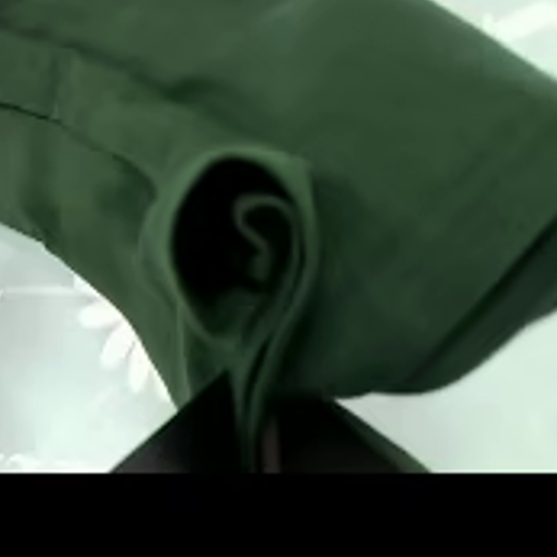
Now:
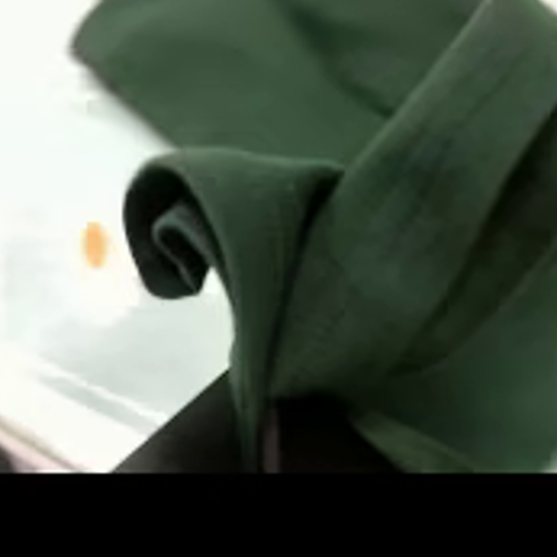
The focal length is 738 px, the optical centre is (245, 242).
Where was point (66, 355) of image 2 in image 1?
out of view
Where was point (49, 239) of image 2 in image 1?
out of view
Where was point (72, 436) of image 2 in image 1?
out of view
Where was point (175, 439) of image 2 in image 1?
on the gripper
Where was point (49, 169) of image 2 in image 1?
out of view
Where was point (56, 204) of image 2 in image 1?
out of view
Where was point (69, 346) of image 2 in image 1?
out of view
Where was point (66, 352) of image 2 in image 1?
out of view
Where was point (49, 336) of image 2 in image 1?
out of view
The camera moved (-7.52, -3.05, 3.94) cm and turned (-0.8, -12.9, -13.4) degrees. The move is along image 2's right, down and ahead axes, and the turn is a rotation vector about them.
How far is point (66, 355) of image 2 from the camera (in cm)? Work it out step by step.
In image 1: out of view, so can't triangulate
Depth by eye ≈ 60.1 cm
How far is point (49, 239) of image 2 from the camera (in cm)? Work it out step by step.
In image 1: out of view, so can't triangulate
Depth by eye ≈ 60.6 cm
